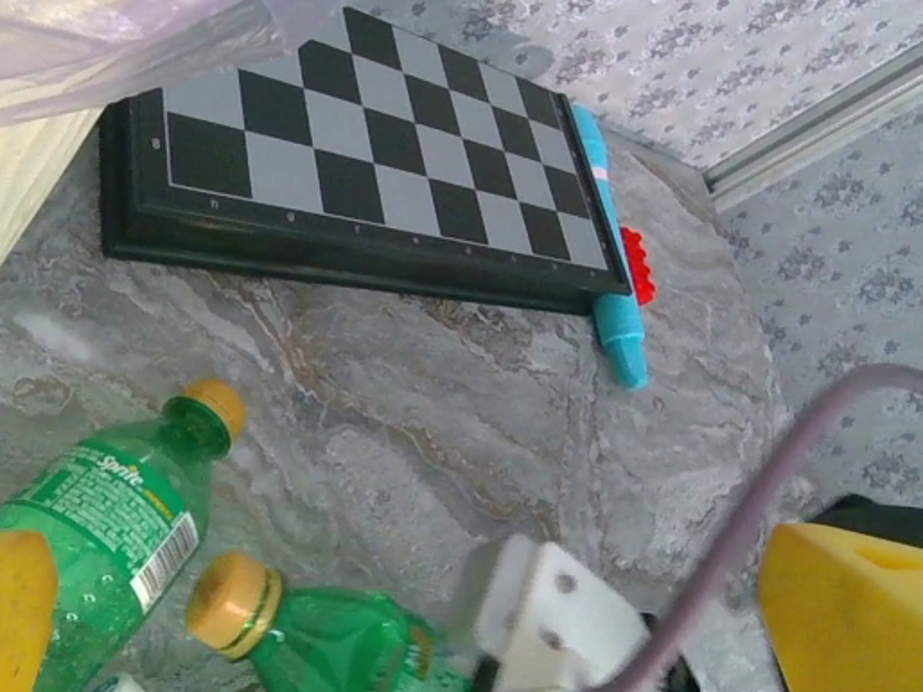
How much more forward travel do the fingers need to be level with the Sprite bottle at (x=106, y=527)?
A: 49 mm
B: 25 mm
C: 199 mm
D: 99 mm
D
lateral delta fingertips to the Sprite bottle at (x=106, y=527)
A: 93 mm to the left
B: 93 mm to the right
A
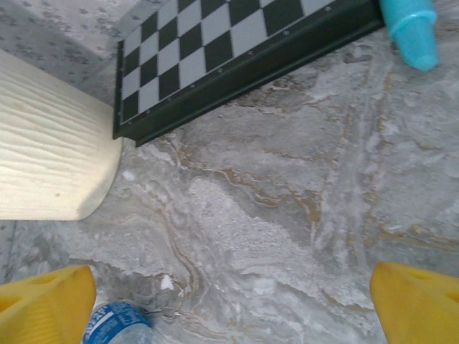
How much more forward travel do the fingers need to be level with the board at (x=216, y=50)?
A: 582 mm
B: 273 mm
B
lateral delta fingertips to the board at (x=216, y=50)
16 mm to the left.
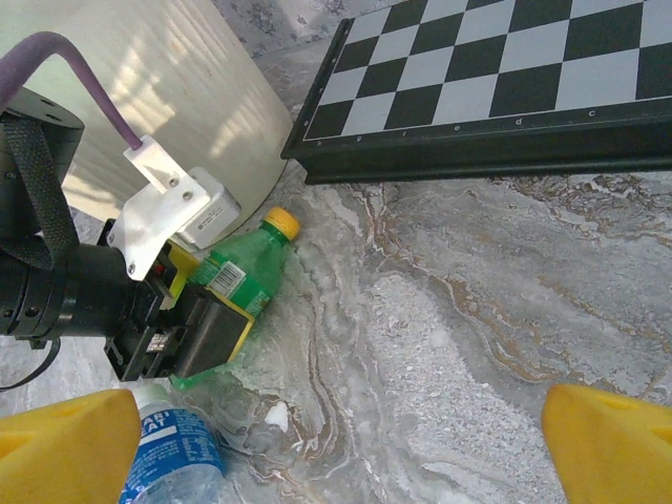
How much more forward travel do the fingers need to be level with the green bottle at (x=239, y=275)?
A: 103 mm
B: 201 mm
B
lateral delta fingertips to the bin at (x=179, y=95)
A: 122 mm to the left
B: 122 mm to the right
A
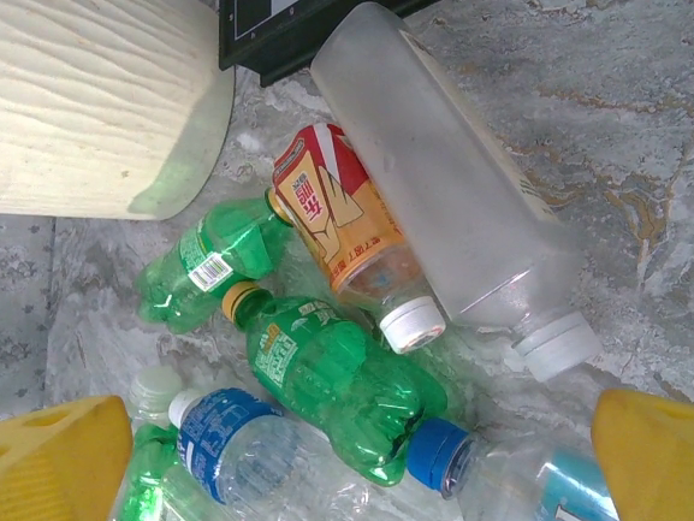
How much more forward travel do the fingers need to be level with the orange-labelled bottle at (x=332, y=220)?
A: 154 mm
B: 233 mm
A
lateral delta fingertips to the orange-labelled bottle at (x=332, y=220)
13 mm to the left.
